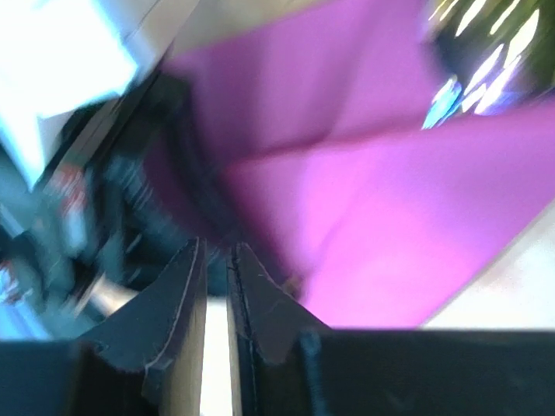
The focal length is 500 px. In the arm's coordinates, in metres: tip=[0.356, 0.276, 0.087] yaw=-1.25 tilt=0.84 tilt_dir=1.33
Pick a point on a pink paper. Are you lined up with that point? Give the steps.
Pink paper: at (387, 205)
Spot straight below the gripper: (342, 172)
Error right in the picture ≈ 0.020 m
Error up in the picture ≈ -0.008 m
Picture right, in the arm's axes = (cos(yaw), sin(yaw)) = (cos(-1.25), sin(-1.25)) = (0.315, -0.949)
Picture up, in the arm's axes = (-sin(yaw), cos(yaw)) = (0.949, 0.315)
Move = error right × picture right + error up × picture up = 0.020 × (0.315, -0.949) + (-0.008) × (0.949, 0.315) = (-0.001, -0.022) m
Goal = tip + move = (0.356, 0.276) + (-0.001, -0.022) = (0.355, 0.254) m
Length of the move = √((-0.001)² + (-0.022)²) = 0.022 m
Lined up (within 0.02 m)? 0.022 ≥ 0.02, so no
